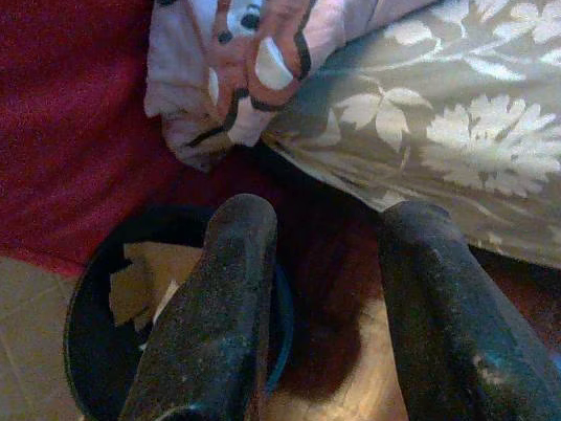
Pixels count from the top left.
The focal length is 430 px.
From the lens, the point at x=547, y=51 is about 0.300 metres away.
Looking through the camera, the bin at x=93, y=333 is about 0.620 metres away.
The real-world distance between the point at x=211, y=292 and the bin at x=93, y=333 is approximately 0.633 metres.
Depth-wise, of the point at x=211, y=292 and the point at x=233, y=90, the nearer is the point at x=211, y=292.
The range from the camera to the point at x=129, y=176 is 0.588 metres.
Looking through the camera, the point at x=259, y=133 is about 0.414 metres away.
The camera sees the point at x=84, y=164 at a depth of 0.517 metres.
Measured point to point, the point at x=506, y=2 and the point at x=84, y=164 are 0.475 metres apart.
